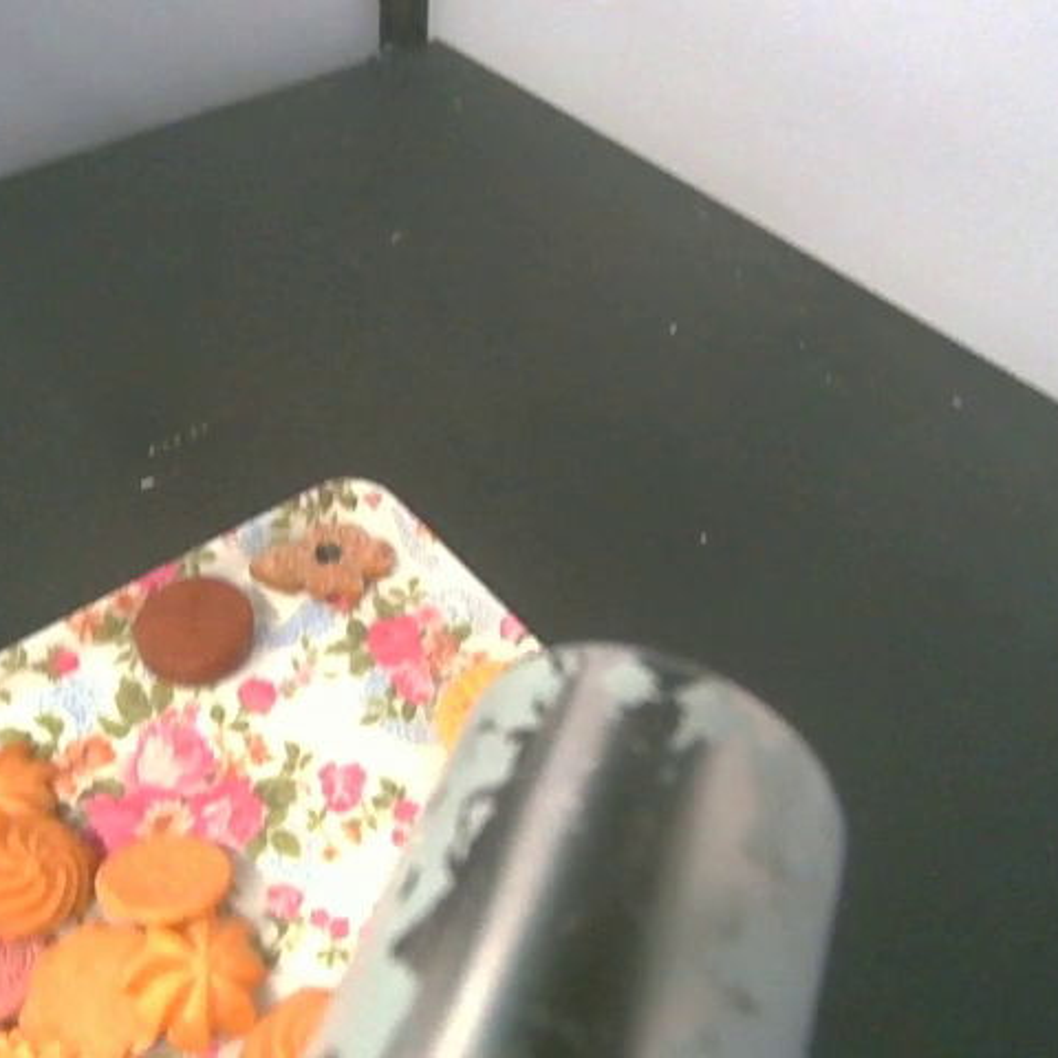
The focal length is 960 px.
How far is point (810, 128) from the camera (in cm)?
57.2
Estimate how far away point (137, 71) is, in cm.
66.2
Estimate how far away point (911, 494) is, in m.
0.457
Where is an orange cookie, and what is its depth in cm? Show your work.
Position in the image: (23, 860)
Endpoints: (22, 818), (22, 937)
Span in pixels = 937 - 818 = 119 px
Real span ≈ 3.6 cm
Depth = focal length × real span / span in pixels = 960 × 3.6 / 119 = 29.0 cm
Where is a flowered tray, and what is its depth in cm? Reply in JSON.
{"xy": [283, 759], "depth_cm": 34.5}
